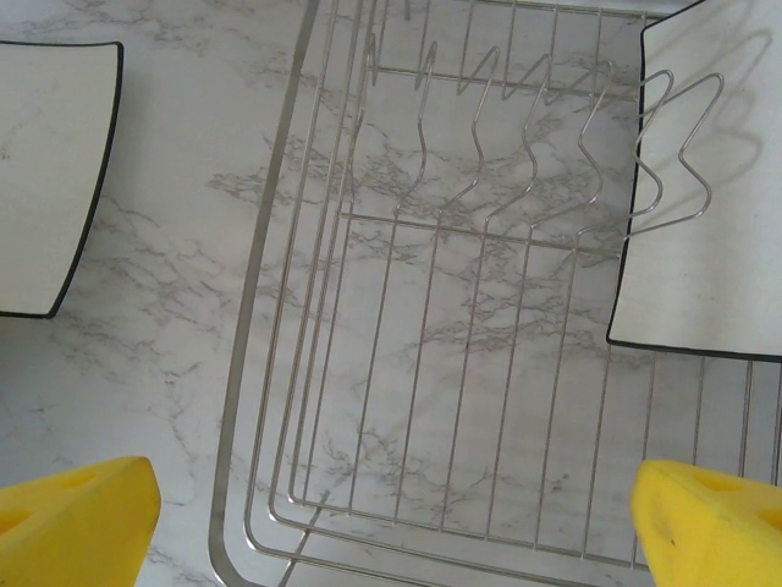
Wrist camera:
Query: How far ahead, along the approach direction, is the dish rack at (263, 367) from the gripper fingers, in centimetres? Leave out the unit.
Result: 22.6
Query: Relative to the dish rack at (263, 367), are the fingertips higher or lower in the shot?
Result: lower
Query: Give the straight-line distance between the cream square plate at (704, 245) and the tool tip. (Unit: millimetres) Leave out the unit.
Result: 252
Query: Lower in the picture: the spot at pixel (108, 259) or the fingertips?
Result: the fingertips
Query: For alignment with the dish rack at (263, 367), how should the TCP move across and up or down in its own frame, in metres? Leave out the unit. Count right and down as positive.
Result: (-0.096, 0.120)
